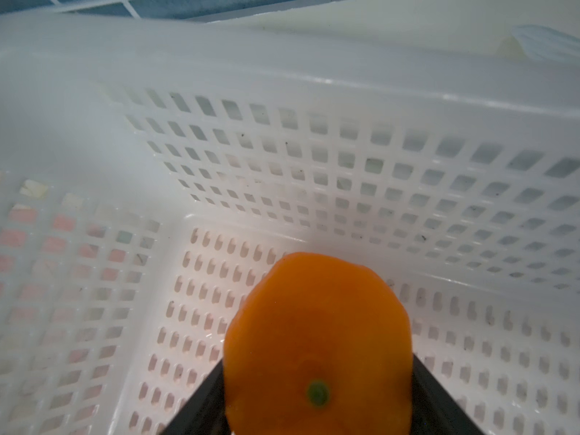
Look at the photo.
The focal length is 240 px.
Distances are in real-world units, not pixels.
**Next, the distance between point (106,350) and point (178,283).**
about 5.0 centimeters

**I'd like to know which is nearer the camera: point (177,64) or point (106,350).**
point (177,64)

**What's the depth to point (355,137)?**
about 8.0 centimeters

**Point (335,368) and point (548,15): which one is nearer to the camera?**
point (335,368)

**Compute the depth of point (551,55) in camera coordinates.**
about 16.3 centimeters

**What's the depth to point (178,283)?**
about 17.3 centimeters

